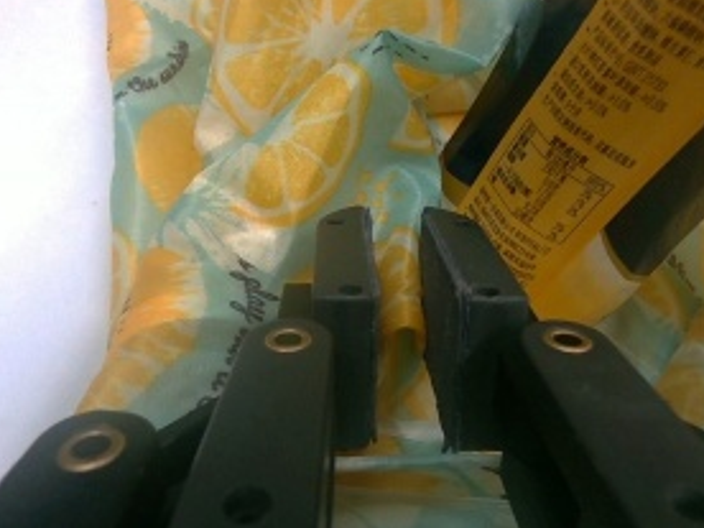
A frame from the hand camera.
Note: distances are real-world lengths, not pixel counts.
Work out how far the spot at pixel <82, 65> is from the spot at pixel <210, 93>. Approximately 2.4 inches.
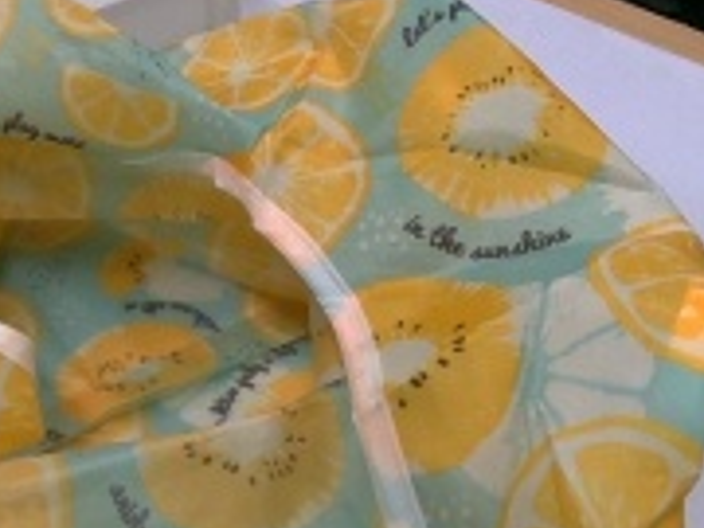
Work out how far the spot at pixel <60, 522> is from the spot at pixel <576, 459>. Approximately 4.2 inches.
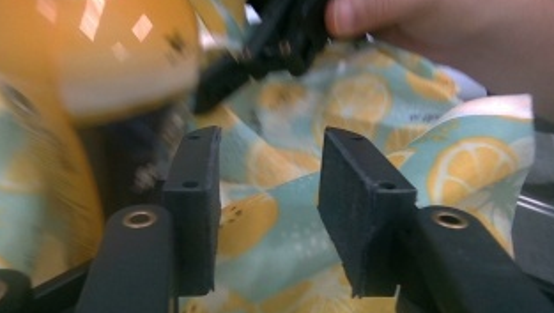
Work out how far the spot at pixel <190, 144> is from the spot at pixel <169, 87>. Approximately 1.0 inches.
